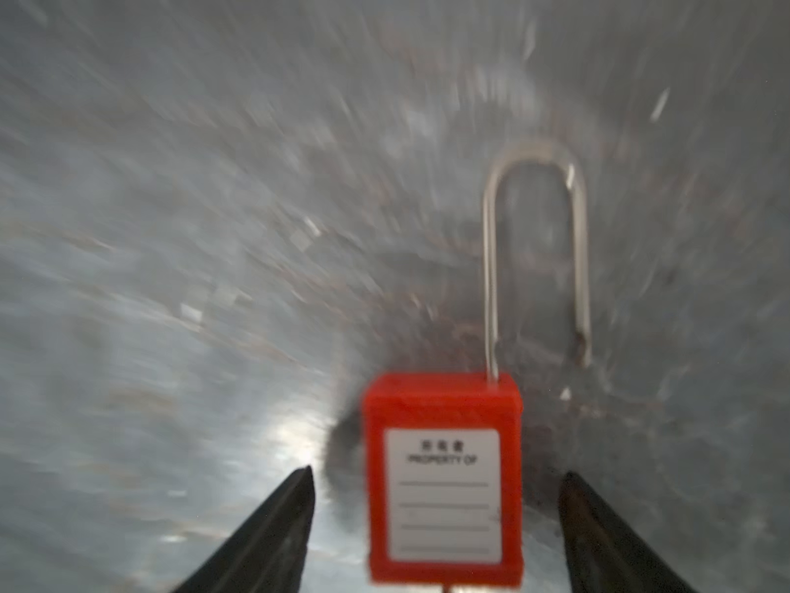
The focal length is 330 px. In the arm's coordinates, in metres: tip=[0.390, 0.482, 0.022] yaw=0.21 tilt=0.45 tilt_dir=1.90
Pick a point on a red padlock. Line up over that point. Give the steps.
Red padlock: pixel (443, 544)
Where the gripper would land: (432, 487)
Offset right in the picture ≈ 0.003 m
Offset up in the picture ≈ -0.009 m
Picture right, in the arm's axes = (cos(yaw), sin(yaw)) = (cos(0.21), sin(0.21)) = (0.978, 0.208)
Picture up, in the arm's axes = (-sin(yaw), cos(yaw)) = (-0.208, 0.978)
Move = offset right × picture right + offset up × picture up = 0.003 × (0.978, 0.208) + (-0.009) × (-0.208, 0.978) = (0.005, -0.008) m
Goal = tip + move = (0.390, 0.482) + (0.005, -0.008) = (0.395, 0.474) m
Distance to move = √(0.005² + (-0.008)²) = 0.009 m
Lined up before moving (within 0.02 m)? 0.009 < 0.02, so yes
